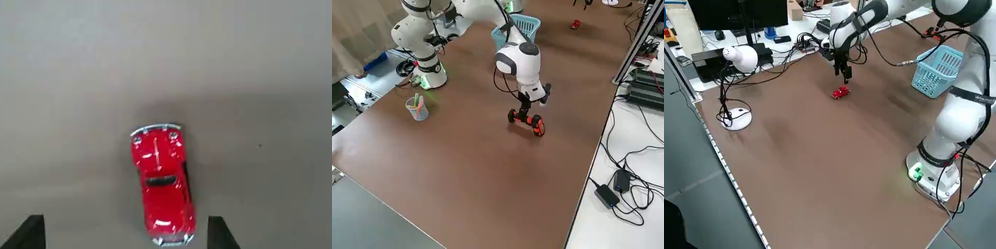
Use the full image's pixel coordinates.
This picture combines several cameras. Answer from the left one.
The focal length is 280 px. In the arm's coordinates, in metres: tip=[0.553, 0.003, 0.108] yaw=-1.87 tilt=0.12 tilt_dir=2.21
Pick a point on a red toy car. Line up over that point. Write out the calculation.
Red toy car: at (163, 187)
Where the gripper would land: (141, 167)
Error right in the image ~ 0.018 m
Error up in the image ~ -0.015 m
Image right, in the arm's axes = (cos(yaw), sin(yaw)) = (cos(-1.87), sin(-1.87)) = (-0.295, -0.956)
Image up, in the arm's axes = (-sin(yaw), cos(yaw)) = (0.956, -0.295)
Move = error right * image right + error up * image up = 0.018 * (-0.295, -0.956) + (-0.015) * (0.956, -0.295) = (-0.020, -0.013) m
Goal = tip + move = (0.553, 0.003) + (-0.020, -0.013) = (0.533, -0.010) m
Distance to move = sqrt((-0.020)**2 + (-0.013)**2) = 0.024 m
Already lined up (within 0.02 m)? 0.024 >= 0.02, so no
